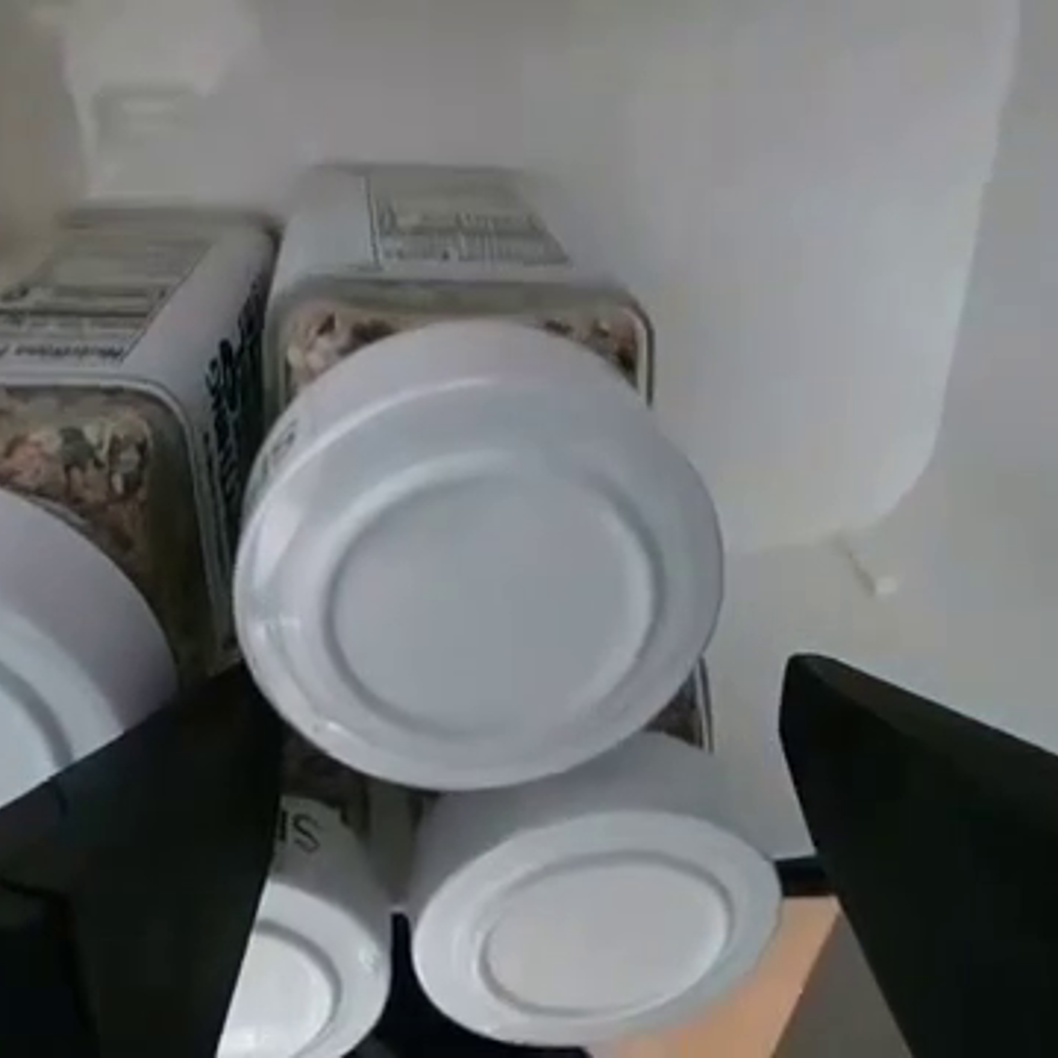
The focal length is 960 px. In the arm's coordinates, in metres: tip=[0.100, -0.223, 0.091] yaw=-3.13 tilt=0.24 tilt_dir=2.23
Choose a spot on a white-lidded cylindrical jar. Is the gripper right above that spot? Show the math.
White-lidded cylindrical jar: pixel (595, 891)
Spot straight below the gripper: (525, 705)
Gap right in the image ≈ 0.006 m
Gap up in the image ≈ -0.016 m
Image right, in the arm's axes = (cos(yaw), sin(yaw)) = (cos(-3.13), sin(-3.13)) = (-1.000, -0.012)
Image up, in the arm's axes = (-sin(yaw), cos(yaw)) = (0.012, -1.000)
Move = gap right × image right + gap up × image up = 0.006 × (-1.000, -0.012) + (-0.016) × (0.012, -1.000) = (-0.006, 0.016) m
Target = tip + move = (0.100, -0.223) + (-0.006, 0.016) = (0.094, -0.207) m
Distance to move = √((-0.006)² + 0.016²) = 0.017 m
Lined up (within 0.02 m)? 0.017 < 0.02, so yes
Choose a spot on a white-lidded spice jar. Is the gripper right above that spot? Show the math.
White-lidded spice jar: pixel (477, 577)
Spot straight below the gripper: (525, 705)
Gap right in the image ≈ -0.009 m
Gap up in the image ≈ 0.027 m
Image right, in the arm's axes = (cos(yaw), sin(yaw)) = (cos(-3.13), sin(-3.13)) = (-1.000, -0.012)
Image up, in the arm's axes = (-sin(yaw), cos(yaw)) = (0.012, -1.000)
Move = gap right × image right + gap up × image up = -0.009 × (-1.000, -0.012) + 0.027 × (0.012, -1.000) = (0.009, -0.027) m
Target = tip + move = (0.100, -0.223) + (0.009, -0.027) = (0.109, -0.250) m
Distance to move = √(0.009² + (-0.027)²) = 0.028 m
Lined up (within 0.02 m)? 0.028 ≥ 0.02, so no
